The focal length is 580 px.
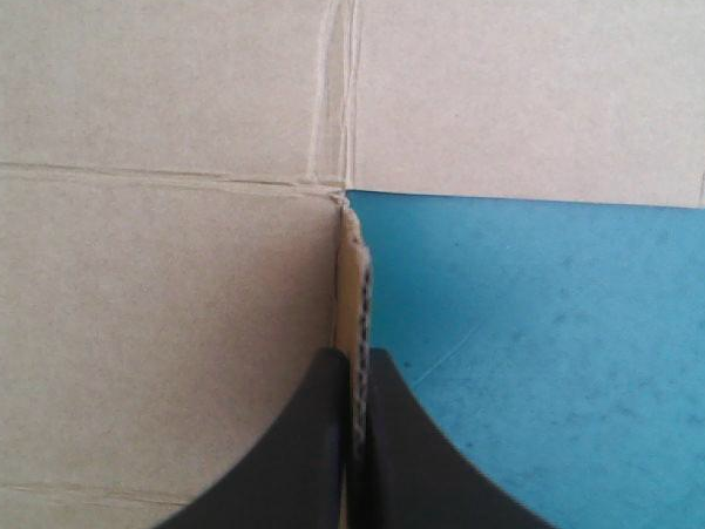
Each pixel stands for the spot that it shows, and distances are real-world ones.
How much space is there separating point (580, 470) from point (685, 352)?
48 millimetres

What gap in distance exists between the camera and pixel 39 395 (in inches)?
7.10

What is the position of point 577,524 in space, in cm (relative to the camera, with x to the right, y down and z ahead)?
(6.9, 8.0, 18.5)

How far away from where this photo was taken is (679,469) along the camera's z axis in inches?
7.14

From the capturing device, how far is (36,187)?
170 mm

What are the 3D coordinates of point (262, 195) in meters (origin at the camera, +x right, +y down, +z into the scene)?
(-0.027, -0.020, 0.170)

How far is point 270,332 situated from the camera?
176mm

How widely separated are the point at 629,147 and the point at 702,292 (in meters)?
0.05

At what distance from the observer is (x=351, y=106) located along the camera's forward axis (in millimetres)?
165

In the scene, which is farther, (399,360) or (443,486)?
(399,360)

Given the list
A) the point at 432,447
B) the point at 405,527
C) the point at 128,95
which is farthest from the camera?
the point at 128,95

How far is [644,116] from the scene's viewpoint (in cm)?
16.4

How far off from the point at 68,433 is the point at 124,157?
8.7cm

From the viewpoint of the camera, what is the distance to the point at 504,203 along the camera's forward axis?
6.69 inches

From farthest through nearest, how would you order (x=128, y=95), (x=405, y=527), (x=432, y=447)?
(x=128, y=95) > (x=432, y=447) > (x=405, y=527)

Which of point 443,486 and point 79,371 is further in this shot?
point 79,371

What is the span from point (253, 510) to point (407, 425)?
3.0cm

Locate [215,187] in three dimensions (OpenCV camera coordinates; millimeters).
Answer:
(-40, -23, 169)

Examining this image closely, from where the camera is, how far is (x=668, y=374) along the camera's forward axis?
177mm

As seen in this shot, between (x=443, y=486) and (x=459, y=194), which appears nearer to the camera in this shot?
(x=443, y=486)

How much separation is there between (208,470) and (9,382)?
0.218 feet

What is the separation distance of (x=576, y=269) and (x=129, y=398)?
0.14 metres

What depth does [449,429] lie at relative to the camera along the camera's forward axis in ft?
0.59
